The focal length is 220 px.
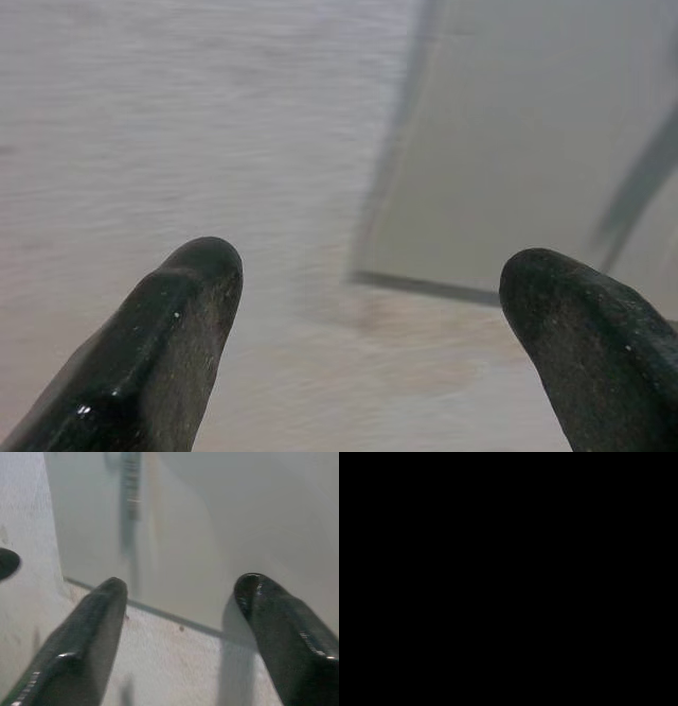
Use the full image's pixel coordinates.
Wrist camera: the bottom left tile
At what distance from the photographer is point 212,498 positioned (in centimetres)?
10.0

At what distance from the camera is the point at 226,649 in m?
0.12

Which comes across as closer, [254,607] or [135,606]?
[254,607]

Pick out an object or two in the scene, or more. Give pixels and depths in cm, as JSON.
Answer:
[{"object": "blurred key blade", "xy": [131, 489], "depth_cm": 12.3}]

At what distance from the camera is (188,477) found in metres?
0.10

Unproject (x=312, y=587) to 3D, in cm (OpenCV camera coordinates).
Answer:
(6.0, 0.5, 9.0)

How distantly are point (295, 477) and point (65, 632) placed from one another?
9.9 centimetres

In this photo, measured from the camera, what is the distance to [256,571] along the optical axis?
3.93 inches

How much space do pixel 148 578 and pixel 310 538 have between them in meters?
0.09

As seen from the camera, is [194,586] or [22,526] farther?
[22,526]

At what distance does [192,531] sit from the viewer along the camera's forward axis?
0.362 feet

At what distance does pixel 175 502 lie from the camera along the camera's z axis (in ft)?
0.36

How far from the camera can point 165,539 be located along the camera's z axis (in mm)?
121

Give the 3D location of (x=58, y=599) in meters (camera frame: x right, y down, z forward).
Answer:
(-0.105, 0.022, 0.207)

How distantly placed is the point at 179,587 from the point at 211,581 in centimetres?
2.2

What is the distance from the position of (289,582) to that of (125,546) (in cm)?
9.4

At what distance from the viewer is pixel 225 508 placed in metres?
0.10

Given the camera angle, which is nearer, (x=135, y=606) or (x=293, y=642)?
(x=293, y=642)
